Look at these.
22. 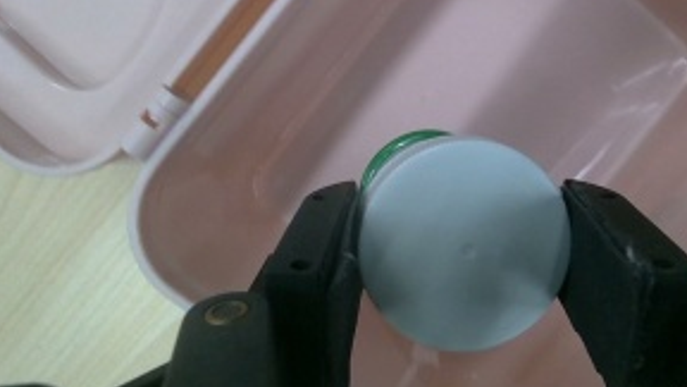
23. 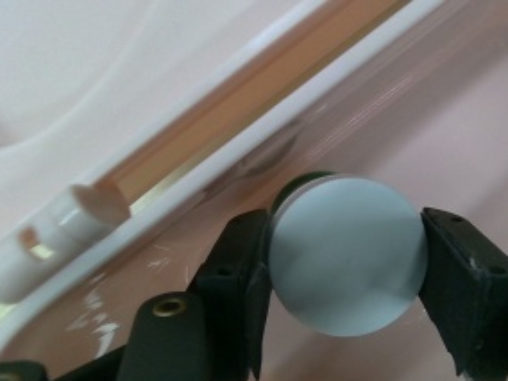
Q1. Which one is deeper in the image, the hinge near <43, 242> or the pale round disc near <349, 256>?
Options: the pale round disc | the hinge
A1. the pale round disc

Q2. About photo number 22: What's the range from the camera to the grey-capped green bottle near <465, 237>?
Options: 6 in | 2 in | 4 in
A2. 4 in

